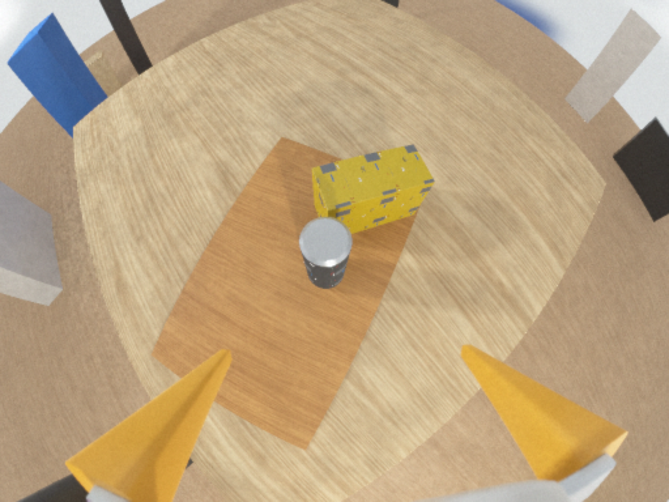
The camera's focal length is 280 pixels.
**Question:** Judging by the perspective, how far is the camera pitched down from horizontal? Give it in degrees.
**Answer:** 72 degrees

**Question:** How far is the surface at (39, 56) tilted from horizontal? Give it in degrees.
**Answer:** 90 degrees

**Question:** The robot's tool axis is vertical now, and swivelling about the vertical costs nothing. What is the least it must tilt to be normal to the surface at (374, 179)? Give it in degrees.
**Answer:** 0 degrees

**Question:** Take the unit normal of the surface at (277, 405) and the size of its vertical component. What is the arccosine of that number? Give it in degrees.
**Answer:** 0 degrees

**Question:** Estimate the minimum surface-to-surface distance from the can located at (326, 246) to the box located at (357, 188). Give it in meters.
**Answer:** 0.019 m

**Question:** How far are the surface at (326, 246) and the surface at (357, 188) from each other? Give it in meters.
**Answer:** 0.097 m

